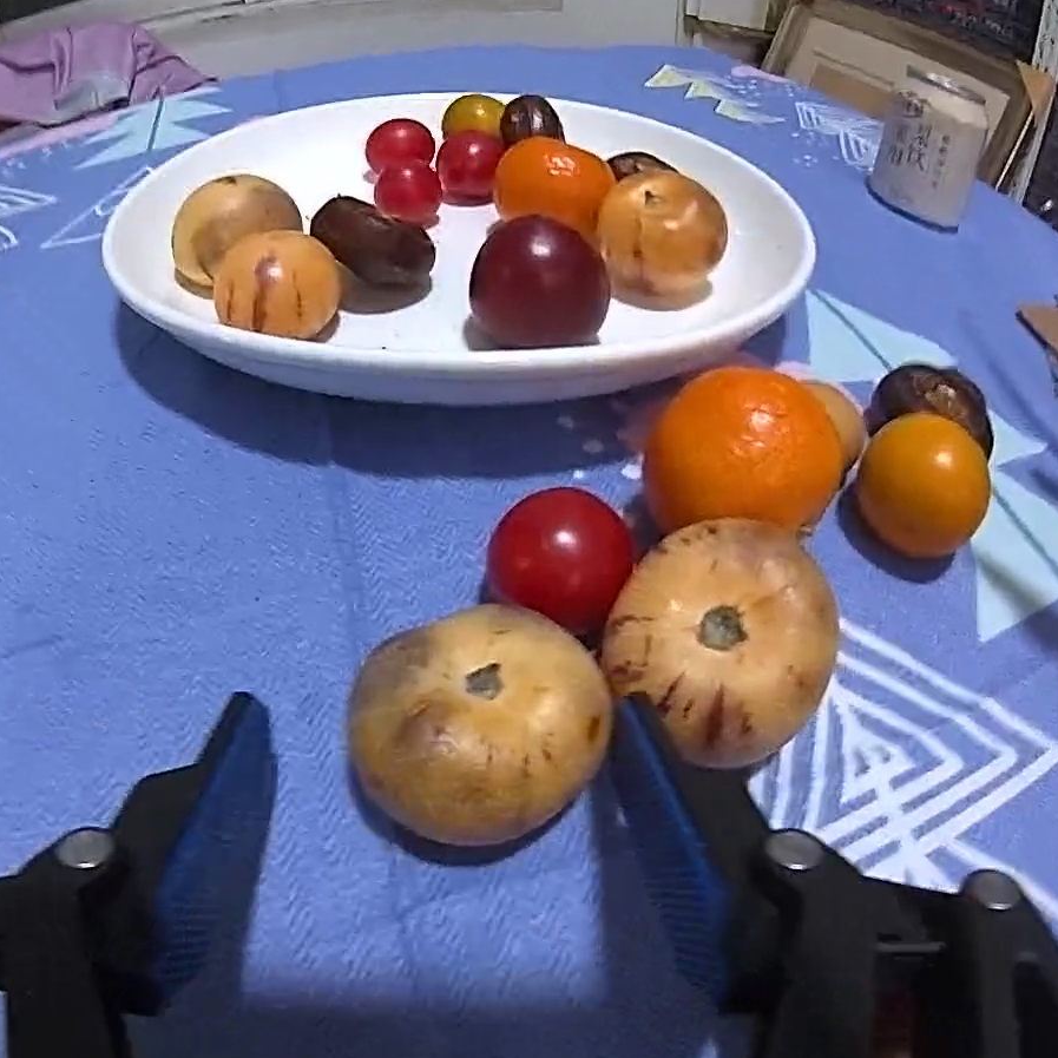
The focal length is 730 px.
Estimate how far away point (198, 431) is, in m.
0.20
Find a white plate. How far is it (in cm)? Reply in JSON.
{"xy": [379, 356], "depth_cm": 15.7}
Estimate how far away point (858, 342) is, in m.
0.23
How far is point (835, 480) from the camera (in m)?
0.14
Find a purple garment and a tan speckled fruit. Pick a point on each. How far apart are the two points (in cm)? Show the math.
Purple garment: pixel (65, 74), depth ≈ 78.4 cm
Tan speckled fruit: pixel (478, 713), depth ≈ 10.7 cm
Offset in the image plane ≈ 86.1 cm
Depth offset = 78.4 − 10.7 = 67.7 cm
Total distance = √(offset in the image plane² + depth offset²) = √(86.1² + 67.7²) = 109.5 cm
